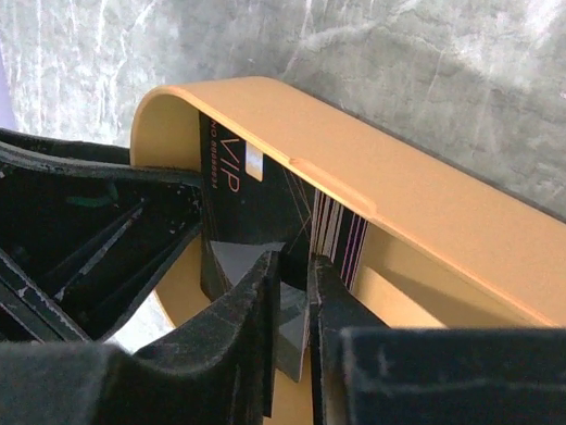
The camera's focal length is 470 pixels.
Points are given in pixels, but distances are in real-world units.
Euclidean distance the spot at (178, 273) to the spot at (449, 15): 13.8 centimetres
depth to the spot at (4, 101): 49.1 centimetres
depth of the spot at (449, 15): 11.3 centimetres
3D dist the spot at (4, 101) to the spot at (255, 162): 45.0 centimetres
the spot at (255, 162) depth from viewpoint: 14.5 centimetres
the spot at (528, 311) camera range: 7.8 centimetres
